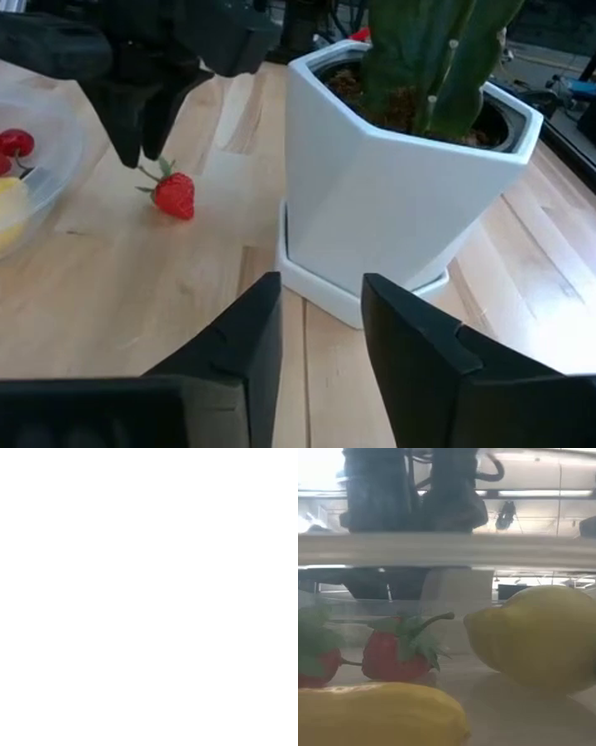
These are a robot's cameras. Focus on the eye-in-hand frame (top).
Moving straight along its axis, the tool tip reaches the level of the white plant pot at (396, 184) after 0.09 m.
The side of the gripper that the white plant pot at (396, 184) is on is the right.
